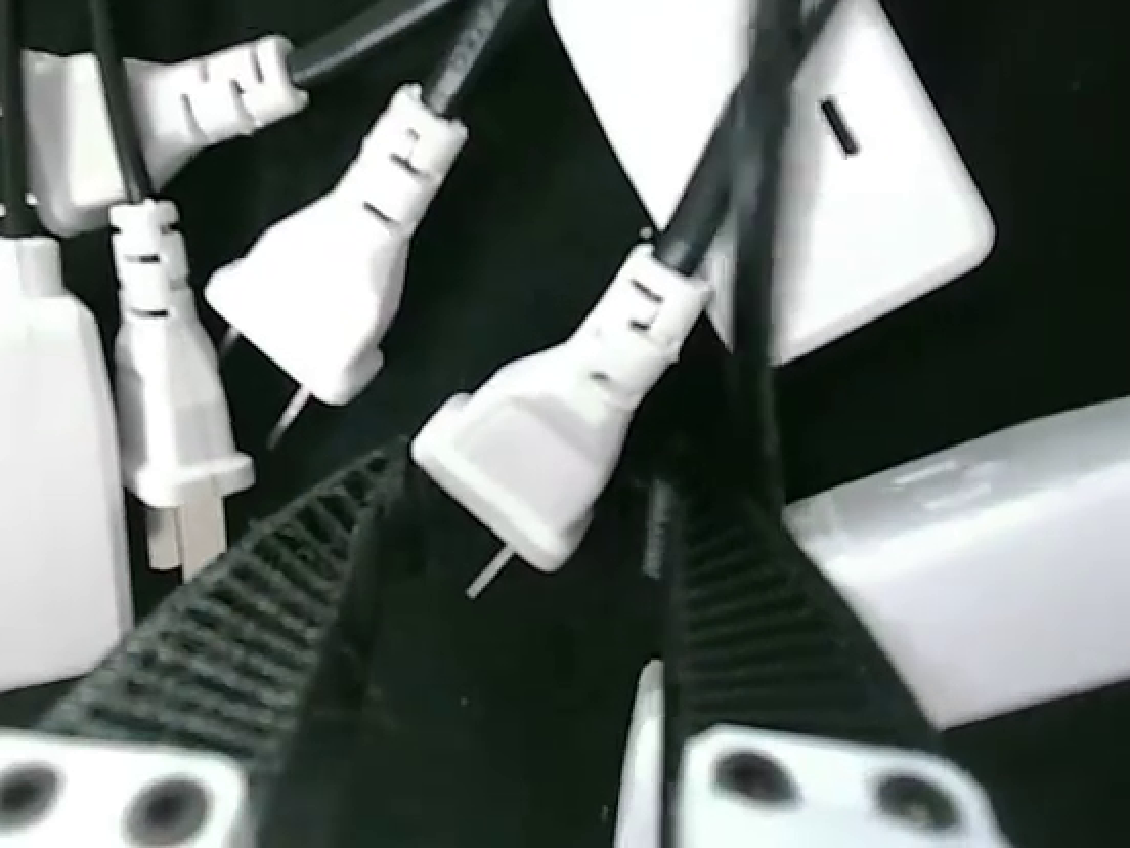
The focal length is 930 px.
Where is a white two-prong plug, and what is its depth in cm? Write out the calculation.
Location: (185, 468)
Edge pixels: (120, 402), (218, 373)
Apparent size = √((218 - 120)² + (402 - 373)²) = 102 px
Actual size ≈ 1.3 cm
Depth = focal length × actual size / apparent size = 930 × 1.3 / 102 = 11.9 cm
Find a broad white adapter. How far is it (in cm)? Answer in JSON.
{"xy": [21, 408], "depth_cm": 11.6}
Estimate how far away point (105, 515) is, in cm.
12.2
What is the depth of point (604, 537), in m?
0.130
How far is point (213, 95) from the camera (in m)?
0.118
